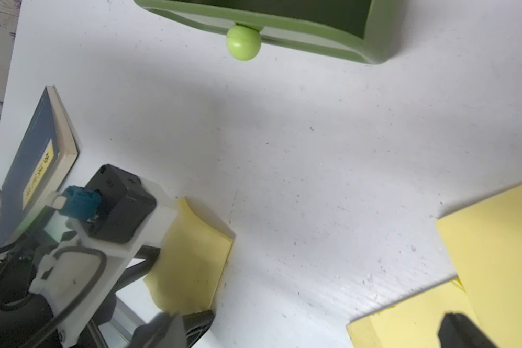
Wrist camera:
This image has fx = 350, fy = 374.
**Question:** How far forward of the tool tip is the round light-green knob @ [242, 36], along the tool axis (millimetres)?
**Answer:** approximately 166 mm

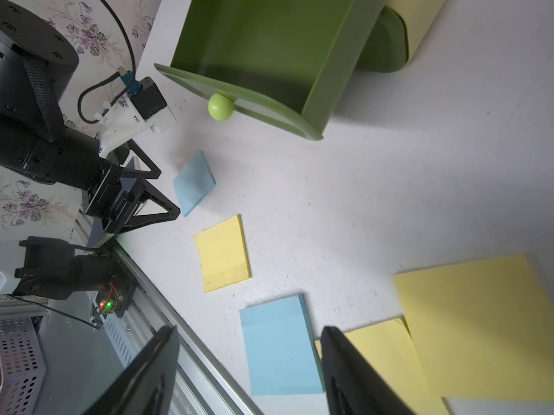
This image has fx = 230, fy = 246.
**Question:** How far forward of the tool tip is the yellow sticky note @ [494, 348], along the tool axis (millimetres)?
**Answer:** approximately 35 mm

